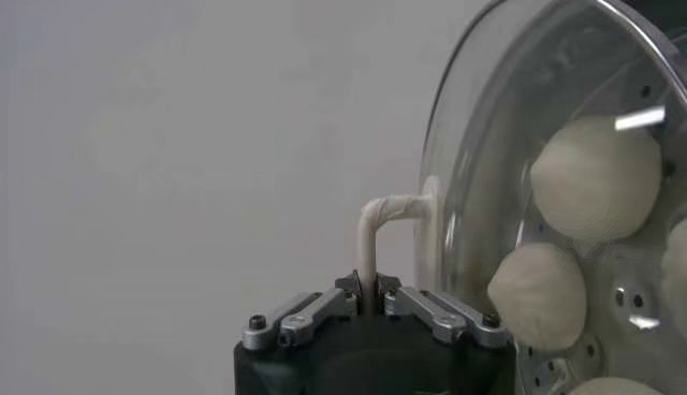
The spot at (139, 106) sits 52 centimeters from the camera.
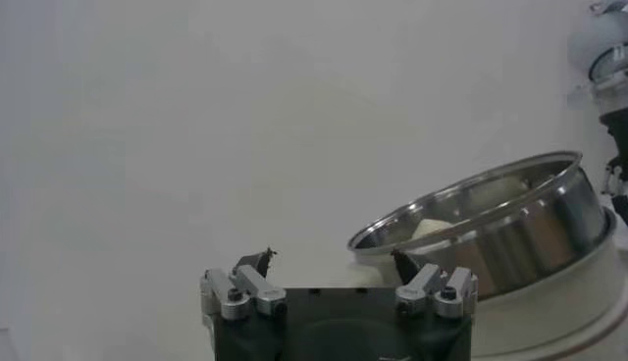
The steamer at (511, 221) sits 28 centimeters from the camera.
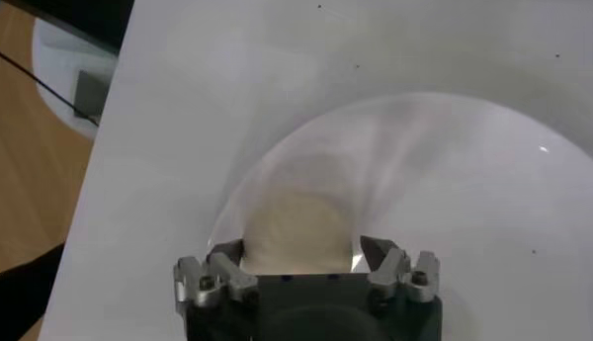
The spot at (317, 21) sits 27 centimeters from the camera.
